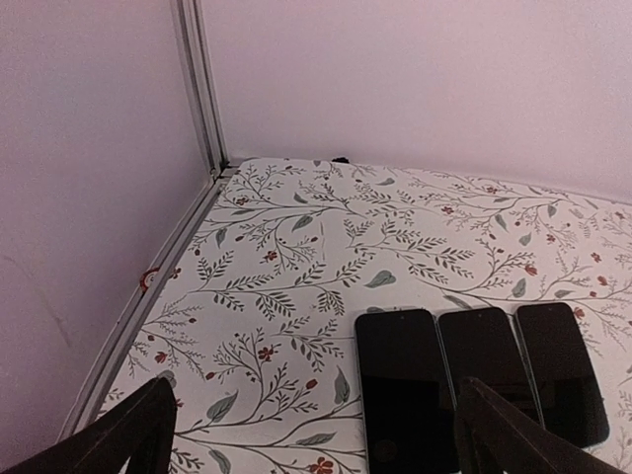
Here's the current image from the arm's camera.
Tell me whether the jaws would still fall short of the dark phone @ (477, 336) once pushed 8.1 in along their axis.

Nope

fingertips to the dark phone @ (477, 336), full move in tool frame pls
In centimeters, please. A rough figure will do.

14 right, then 10 down, then 13 forward

